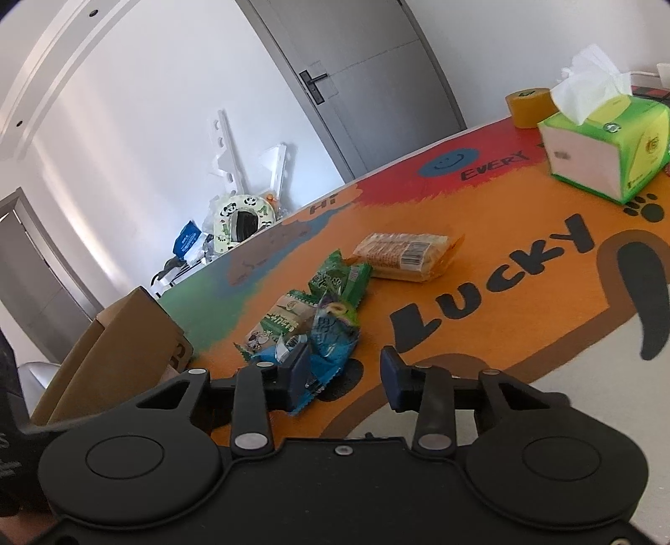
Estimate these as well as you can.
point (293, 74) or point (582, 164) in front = point (582, 164)
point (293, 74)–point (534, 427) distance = 1.94 metres
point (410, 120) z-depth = 1.71 metres
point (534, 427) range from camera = 0.05 metres
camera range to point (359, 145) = 1.79 metres
